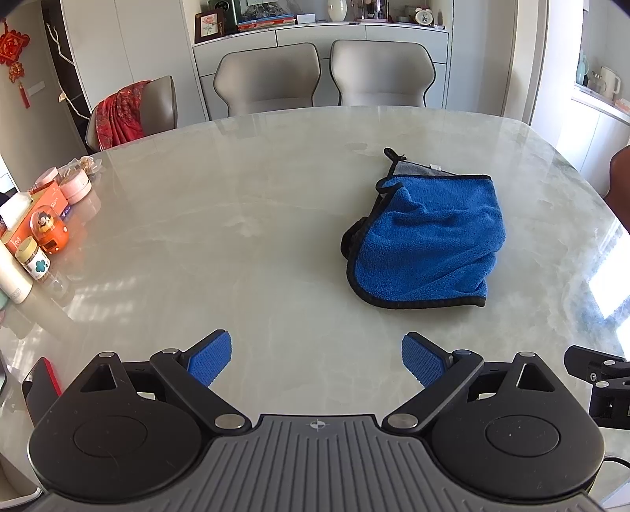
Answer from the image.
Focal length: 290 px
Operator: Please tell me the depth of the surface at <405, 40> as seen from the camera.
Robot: approximately 41.6 in
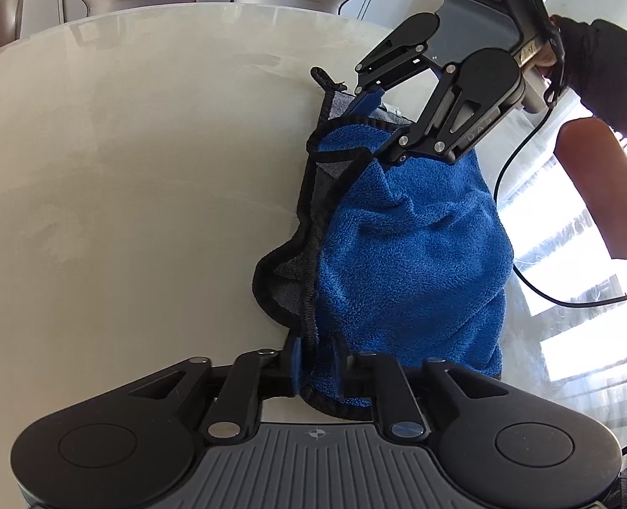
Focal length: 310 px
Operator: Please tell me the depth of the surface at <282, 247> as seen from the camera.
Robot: approximately 6.8 in
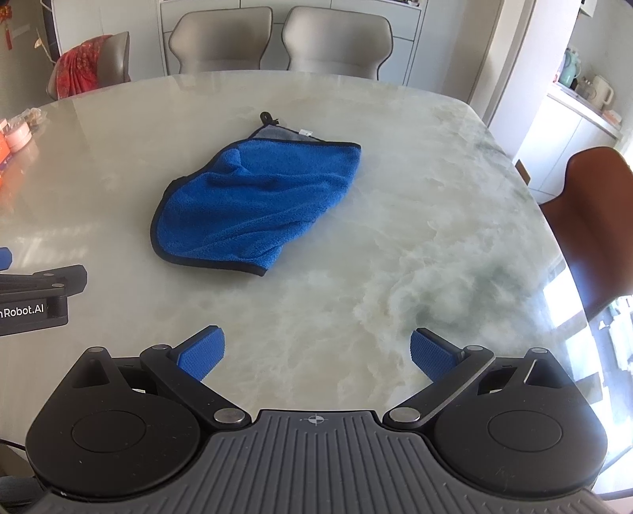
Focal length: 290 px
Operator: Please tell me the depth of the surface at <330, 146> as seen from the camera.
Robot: approximately 16.5 in
